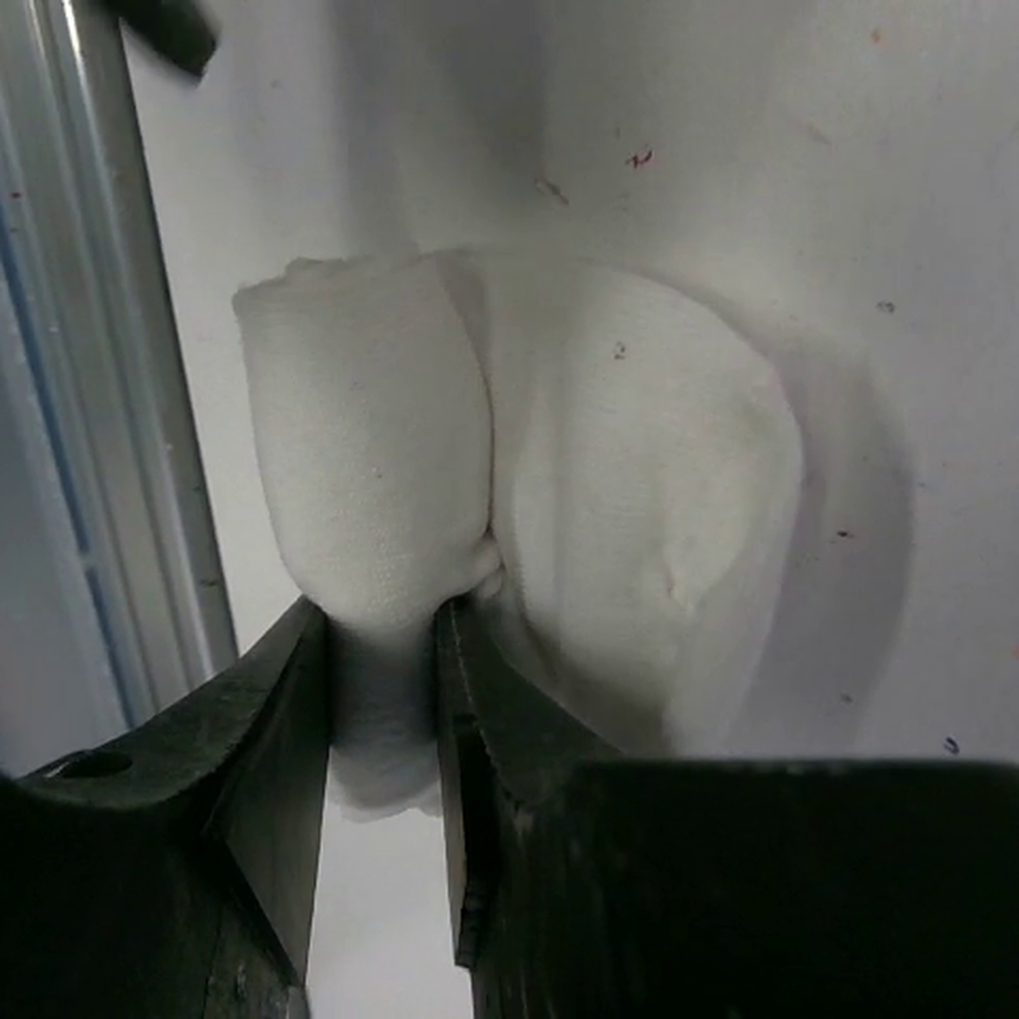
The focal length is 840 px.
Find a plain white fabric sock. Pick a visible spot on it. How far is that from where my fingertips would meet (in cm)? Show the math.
Where the fingertips would meet: pixel (386, 609), depth ≈ 14.9 cm
Plain white fabric sock: pixel (368, 398), depth ≈ 12.0 cm
Forward = object depth − fingertip depth = 12.0 − 14.9 = -2.9 cm
Right of the fingertips ≈ -0.2 cm
Down from the fingertips ≈ -3.4 cm
Total distance = √(forward² + right² + down²) = √((-2.9)² + (-0.2)² + (-3.4)²) = 4.5 cm
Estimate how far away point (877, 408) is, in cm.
9.9
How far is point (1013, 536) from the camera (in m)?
0.09
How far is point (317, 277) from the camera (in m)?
0.12
